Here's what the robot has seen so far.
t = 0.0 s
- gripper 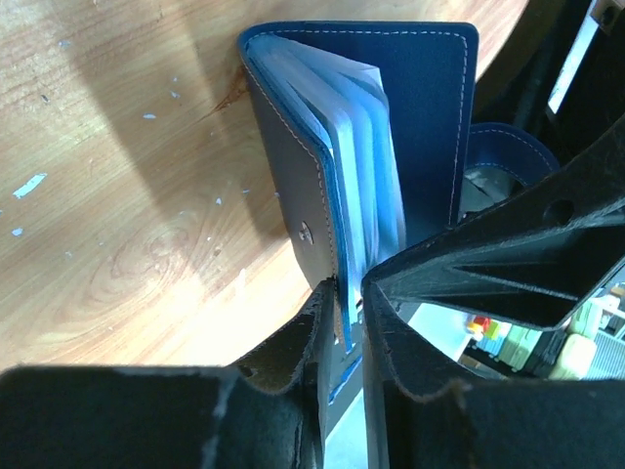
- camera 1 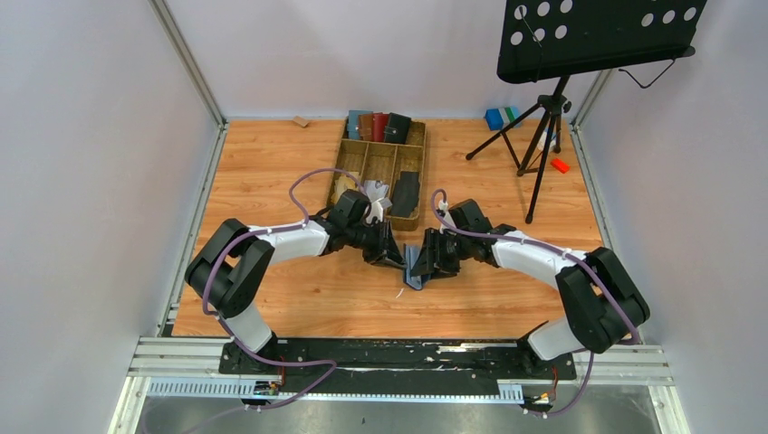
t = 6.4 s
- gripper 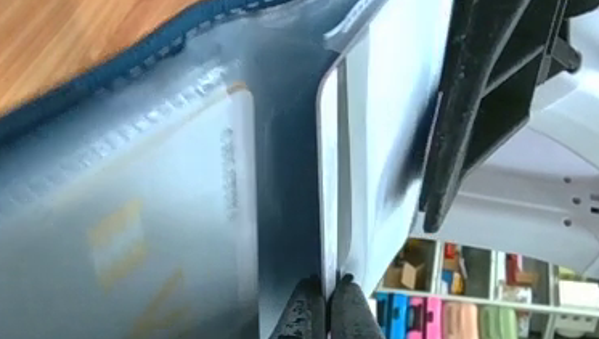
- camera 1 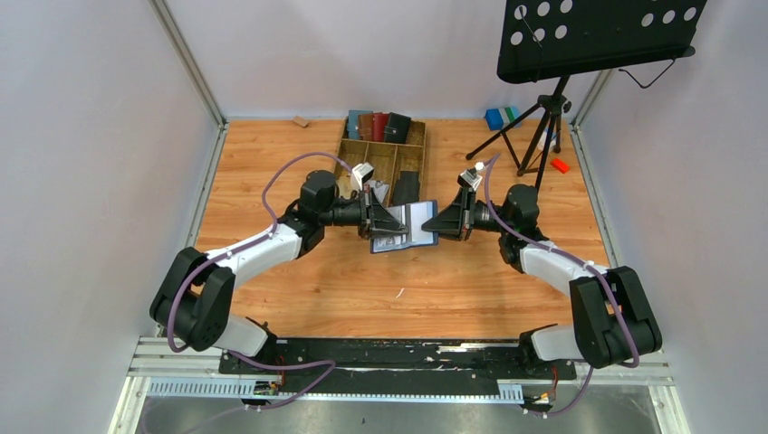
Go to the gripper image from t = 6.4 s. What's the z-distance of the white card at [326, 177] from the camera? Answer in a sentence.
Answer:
The white card at [326, 177] lies at roughly 12.0 cm from the camera.
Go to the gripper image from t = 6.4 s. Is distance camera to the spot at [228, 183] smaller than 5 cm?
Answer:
no
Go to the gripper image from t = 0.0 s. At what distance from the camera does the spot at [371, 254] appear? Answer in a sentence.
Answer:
The distance between the lens and the spot at [371, 254] is 14.2 cm.
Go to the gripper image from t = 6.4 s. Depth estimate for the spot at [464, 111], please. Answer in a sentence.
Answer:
Measured from the camera, the spot at [464, 111] is 16.6 cm away.
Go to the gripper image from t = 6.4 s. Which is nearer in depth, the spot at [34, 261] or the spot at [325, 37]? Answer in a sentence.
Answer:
Of the spot at [34, 261] and the spot at [325, 37], the camera is closer to the spot at [34, 261].
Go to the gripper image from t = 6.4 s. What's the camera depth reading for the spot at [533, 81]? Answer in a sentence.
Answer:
The range from the camera to the spot at [533, 81] is 21.9 cm.
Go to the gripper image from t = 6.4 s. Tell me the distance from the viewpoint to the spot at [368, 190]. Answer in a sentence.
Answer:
The spot at [368, 190] sits 14.2 cm from the camera.
